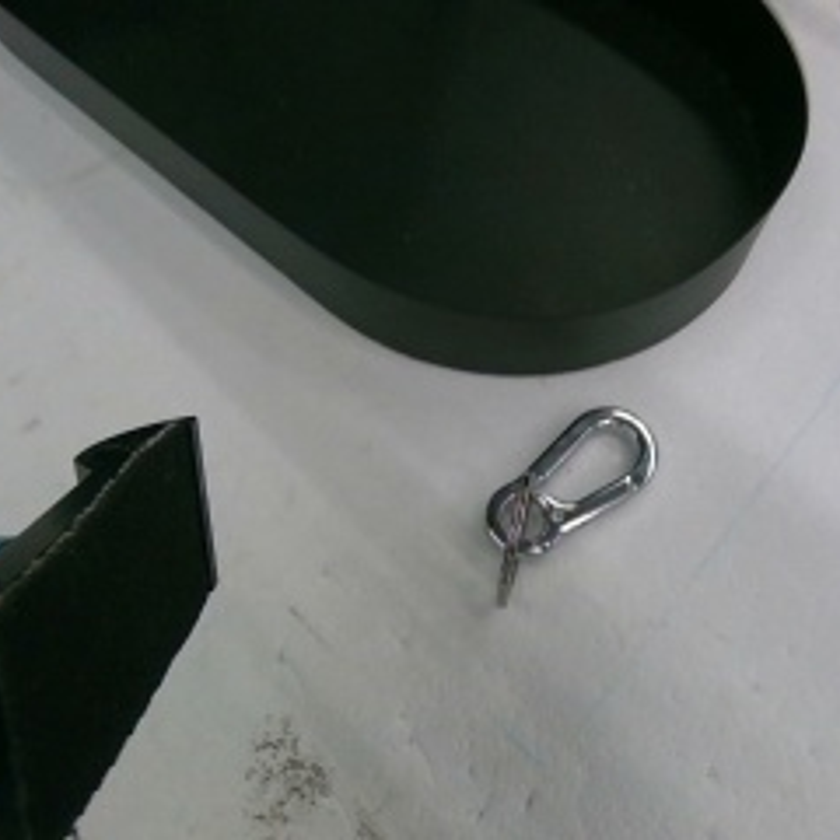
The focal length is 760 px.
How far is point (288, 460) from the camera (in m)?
0.187
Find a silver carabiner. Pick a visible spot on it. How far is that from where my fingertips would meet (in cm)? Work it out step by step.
Where the fingertips would meet: pixel (525, 463), depth ≈ 11.2 cm
Silver carabiner: pixel (523, 533), depth ≈ 17.4 cm
Ahead = object depth − fingertip depth = 17.4 − 11.2 = 6.2 cm
Right of the fingertips ≈ 0.4 cm
Down from the fingertips ≈ 2.0 cm
Total distance = √(ahead² + right² + down²) = √(6.2² + 0.4² + 2.0²) = 6.5 cm
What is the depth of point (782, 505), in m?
0.184
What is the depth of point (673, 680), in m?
0.167
